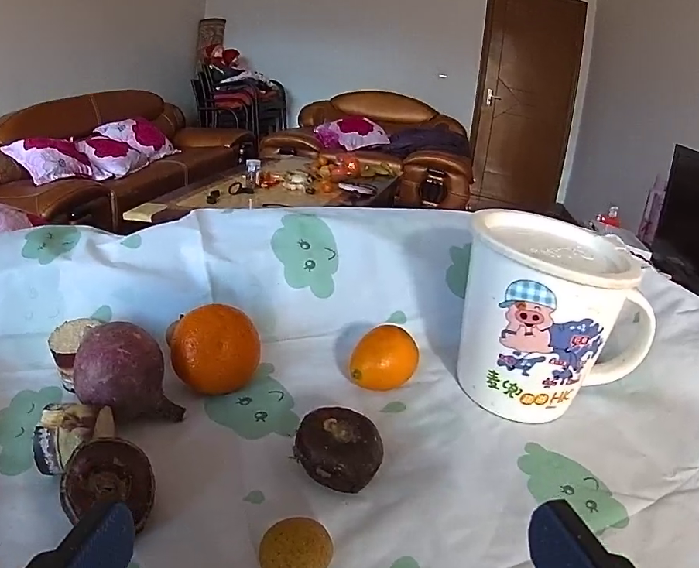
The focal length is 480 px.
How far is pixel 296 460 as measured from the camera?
20.4cm

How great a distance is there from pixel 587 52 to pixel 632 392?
176.55 inches

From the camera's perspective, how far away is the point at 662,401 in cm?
24.2

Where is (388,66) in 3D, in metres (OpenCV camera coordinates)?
(0.363, -1.975, 3.979)

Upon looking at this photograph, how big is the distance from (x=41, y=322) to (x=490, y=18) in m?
4.45

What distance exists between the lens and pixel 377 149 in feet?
11.25

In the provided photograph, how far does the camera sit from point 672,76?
212.9cm

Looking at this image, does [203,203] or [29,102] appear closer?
[203,203]

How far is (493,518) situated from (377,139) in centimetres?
349.2

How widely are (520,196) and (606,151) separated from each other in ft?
3.82

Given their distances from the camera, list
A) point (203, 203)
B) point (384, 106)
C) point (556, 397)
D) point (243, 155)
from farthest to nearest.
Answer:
1. point (384, 106)
2. point (243, 155)
3. point (203, 203)
4. point (556, 397)

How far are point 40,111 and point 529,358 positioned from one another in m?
3.01

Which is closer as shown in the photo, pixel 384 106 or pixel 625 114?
pixel 625 114

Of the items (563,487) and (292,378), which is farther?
(292,378)

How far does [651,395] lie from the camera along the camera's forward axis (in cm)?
24.9

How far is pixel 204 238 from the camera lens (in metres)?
0.30

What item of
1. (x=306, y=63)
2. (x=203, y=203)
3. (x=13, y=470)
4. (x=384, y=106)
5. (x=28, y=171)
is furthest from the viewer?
(x=306, y=63)

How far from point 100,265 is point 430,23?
169.44 inches

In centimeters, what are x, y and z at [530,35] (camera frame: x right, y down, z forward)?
(161.5, -230.2, 367.0)

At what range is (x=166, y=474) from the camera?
0.19 metres

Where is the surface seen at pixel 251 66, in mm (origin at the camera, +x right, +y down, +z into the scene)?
(-887, -2108, 4142)

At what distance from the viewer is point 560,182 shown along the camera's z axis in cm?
413.1

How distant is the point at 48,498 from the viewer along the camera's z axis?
162mm
